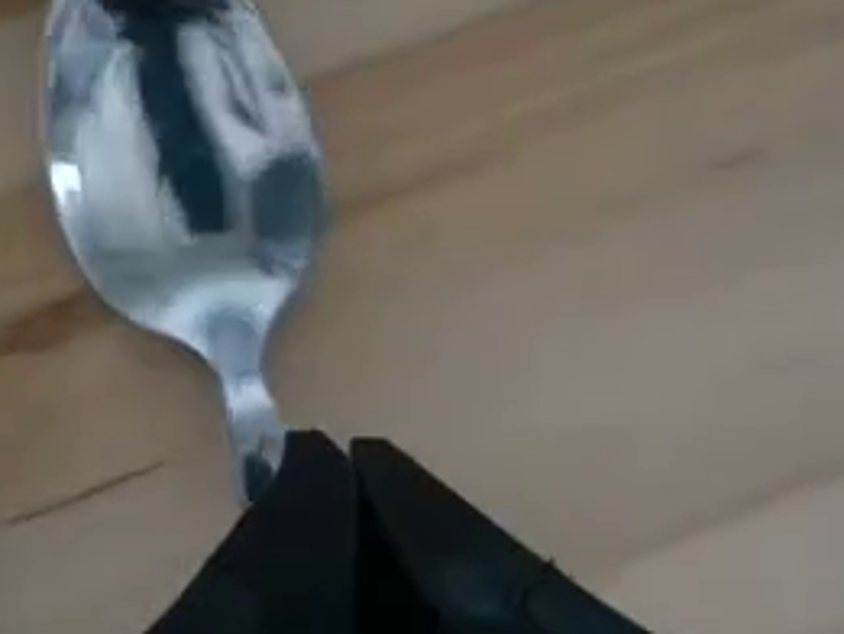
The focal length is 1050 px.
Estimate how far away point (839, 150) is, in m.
0.152
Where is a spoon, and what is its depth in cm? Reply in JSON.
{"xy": [182, 147], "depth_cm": 14.2}
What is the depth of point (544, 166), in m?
0.151
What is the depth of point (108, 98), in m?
0.142
